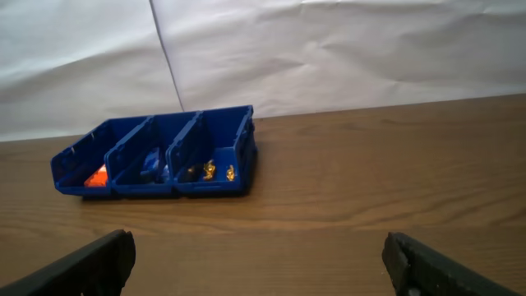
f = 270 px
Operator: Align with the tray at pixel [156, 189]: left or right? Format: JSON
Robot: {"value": "left"}
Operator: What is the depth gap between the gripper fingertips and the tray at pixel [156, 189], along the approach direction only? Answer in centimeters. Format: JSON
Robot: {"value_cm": 24.2}
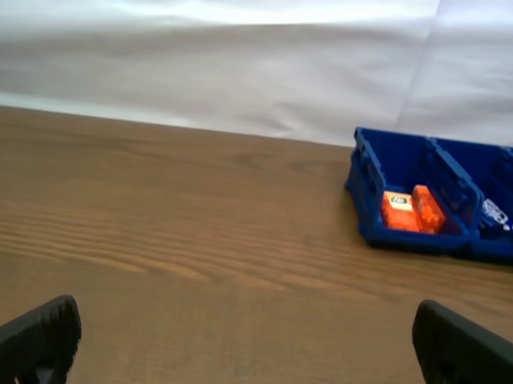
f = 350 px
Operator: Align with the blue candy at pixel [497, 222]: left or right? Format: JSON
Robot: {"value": "right"}
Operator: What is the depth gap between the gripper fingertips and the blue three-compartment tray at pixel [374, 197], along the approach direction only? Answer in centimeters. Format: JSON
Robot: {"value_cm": 26.9}
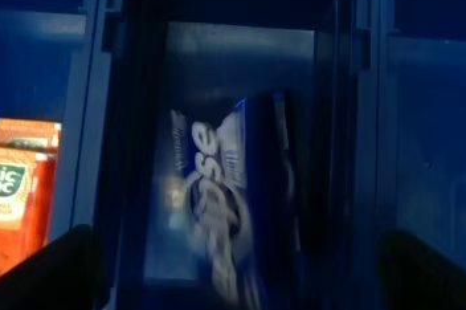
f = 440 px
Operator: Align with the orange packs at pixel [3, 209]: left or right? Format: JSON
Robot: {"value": "left"}
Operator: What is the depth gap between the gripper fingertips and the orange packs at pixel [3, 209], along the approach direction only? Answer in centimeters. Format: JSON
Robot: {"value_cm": 7.0}
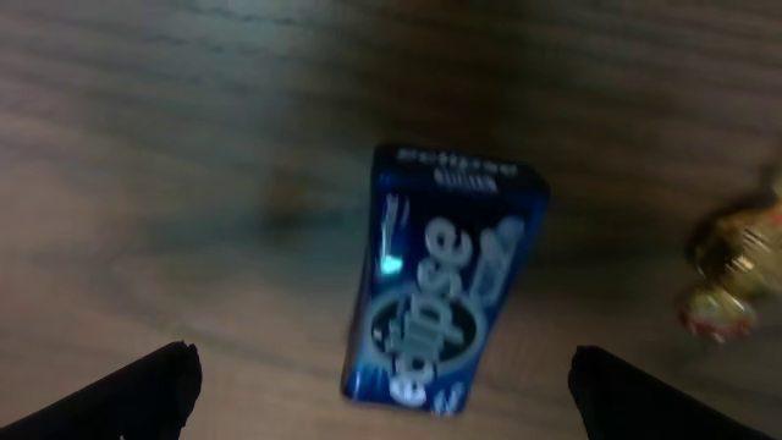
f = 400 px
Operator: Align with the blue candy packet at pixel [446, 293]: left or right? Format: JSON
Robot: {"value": "right"}
